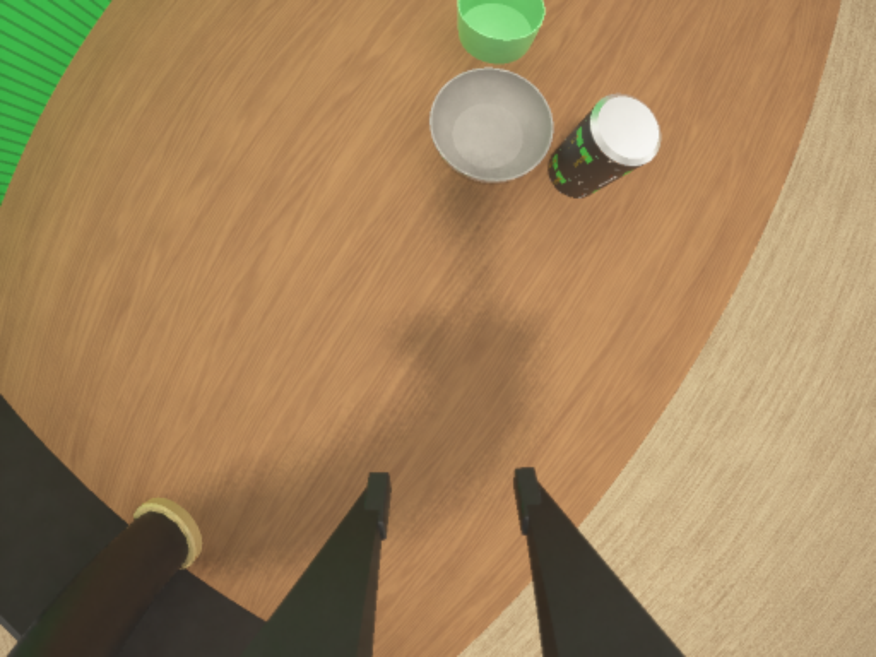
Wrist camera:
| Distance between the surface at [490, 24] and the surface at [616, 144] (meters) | 0.22 meters |
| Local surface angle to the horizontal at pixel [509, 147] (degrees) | 1° |
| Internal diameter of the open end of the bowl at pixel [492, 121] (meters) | 0.10 meters |
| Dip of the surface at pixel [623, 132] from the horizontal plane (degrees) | 0° |
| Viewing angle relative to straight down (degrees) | 6° |
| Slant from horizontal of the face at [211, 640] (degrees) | 90° |
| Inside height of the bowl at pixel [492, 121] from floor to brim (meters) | 0.04 meters |
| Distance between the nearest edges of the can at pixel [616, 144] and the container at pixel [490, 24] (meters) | 0.10 meters |
